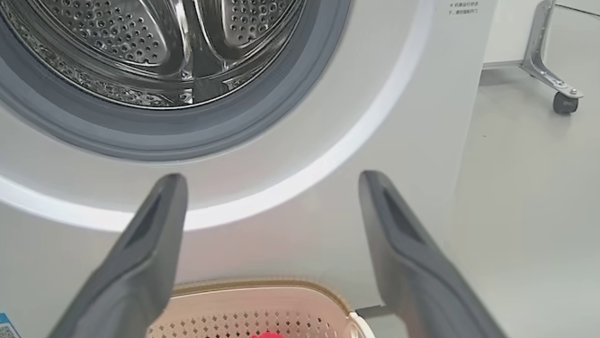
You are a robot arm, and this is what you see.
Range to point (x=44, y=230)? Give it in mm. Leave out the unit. 400
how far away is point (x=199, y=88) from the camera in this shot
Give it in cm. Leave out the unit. 42.0
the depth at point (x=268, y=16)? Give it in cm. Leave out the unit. 39.7
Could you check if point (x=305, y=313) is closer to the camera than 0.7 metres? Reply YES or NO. YES
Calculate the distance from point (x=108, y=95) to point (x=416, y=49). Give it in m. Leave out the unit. 0.287
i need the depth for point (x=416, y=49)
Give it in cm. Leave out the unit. 38.9
